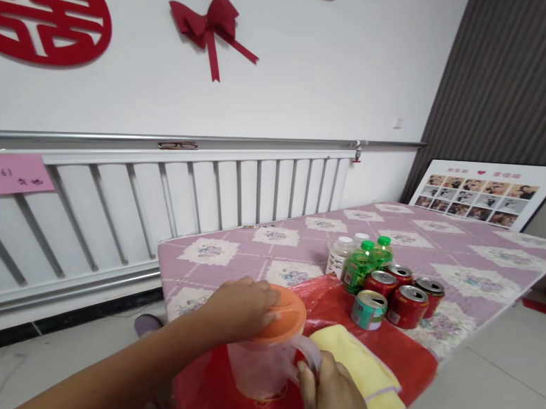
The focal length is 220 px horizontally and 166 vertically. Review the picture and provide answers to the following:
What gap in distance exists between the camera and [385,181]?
5.355ft

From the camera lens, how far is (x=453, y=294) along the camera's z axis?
63.2 cm

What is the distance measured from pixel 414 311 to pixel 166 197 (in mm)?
907

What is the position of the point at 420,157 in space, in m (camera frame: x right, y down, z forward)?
(1.082, -0.457, 1.652)

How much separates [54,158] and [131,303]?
0.951 m

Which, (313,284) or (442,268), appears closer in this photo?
(313,284)

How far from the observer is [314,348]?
0.280 metres

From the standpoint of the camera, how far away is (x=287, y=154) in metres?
1.037

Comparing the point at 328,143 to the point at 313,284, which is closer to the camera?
the point at 313,284

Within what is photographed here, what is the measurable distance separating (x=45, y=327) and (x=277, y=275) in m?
1.097

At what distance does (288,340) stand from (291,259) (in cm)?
49.8

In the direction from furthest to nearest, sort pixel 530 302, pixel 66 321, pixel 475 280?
pixel 530 302 → pixel 66 321 → pixel 475 280

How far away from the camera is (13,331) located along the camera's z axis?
1054mm

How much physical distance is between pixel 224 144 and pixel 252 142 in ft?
0.427

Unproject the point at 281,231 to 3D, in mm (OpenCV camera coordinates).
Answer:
(37, 164, 1023)

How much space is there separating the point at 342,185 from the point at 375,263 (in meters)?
0.845

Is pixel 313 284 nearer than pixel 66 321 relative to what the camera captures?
Yes

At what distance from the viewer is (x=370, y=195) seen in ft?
5.292

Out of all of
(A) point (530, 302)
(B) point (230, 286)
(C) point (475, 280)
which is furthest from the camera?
(A) point (530, 302)

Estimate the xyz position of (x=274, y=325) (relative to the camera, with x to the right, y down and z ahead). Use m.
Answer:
(0.002, 0.221, 0.302)

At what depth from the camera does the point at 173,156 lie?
78.6 centimetres

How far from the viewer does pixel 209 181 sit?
36.30 inches

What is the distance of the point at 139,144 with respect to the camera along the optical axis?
0.735 m
